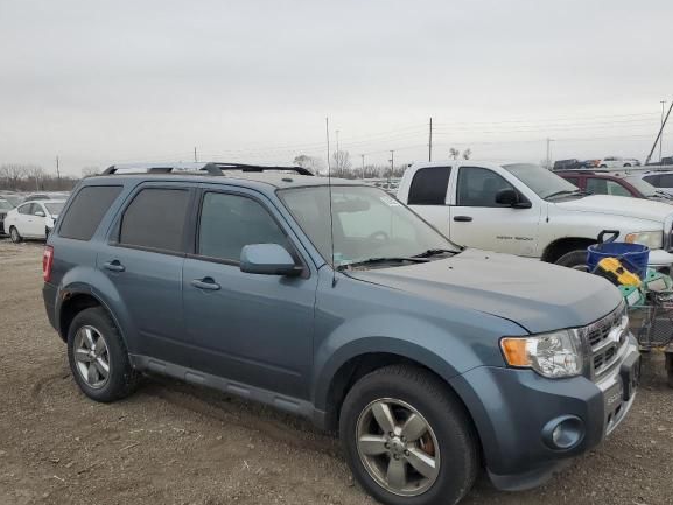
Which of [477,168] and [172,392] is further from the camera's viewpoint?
[477,168]

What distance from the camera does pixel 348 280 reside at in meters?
3.25

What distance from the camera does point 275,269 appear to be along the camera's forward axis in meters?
3.28

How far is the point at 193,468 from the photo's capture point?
11.7 feet

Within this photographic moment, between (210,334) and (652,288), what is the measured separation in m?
3.71

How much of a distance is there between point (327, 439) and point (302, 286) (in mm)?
1222

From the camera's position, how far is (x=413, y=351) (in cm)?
290

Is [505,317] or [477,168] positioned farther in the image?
[477,168]

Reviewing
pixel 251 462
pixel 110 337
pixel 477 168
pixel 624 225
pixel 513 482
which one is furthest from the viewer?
pixel 477 168

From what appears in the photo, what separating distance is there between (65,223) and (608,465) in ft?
14.7

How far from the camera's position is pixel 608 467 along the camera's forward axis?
11.6ft

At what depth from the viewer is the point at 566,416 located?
270 cm

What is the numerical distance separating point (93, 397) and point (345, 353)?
257 centimetres

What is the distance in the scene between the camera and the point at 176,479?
11.3ft

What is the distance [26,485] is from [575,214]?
5.96 metres

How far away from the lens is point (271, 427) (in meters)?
4.13

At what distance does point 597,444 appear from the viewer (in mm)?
2834

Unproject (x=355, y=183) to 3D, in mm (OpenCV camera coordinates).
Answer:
(145, -535, 4536)

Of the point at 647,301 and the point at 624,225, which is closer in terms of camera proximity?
the point at 647,301

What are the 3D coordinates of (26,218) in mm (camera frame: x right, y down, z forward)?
(-10318, -1125, 19341)

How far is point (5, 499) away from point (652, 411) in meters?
4.32

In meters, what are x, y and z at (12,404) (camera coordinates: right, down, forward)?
(-2.60, 1.21, 4.65)

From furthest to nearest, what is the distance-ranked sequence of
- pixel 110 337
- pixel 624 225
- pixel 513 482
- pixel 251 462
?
pixel 624 225 → pixel 110 337 → pixel 251 462 → pixel 513 482
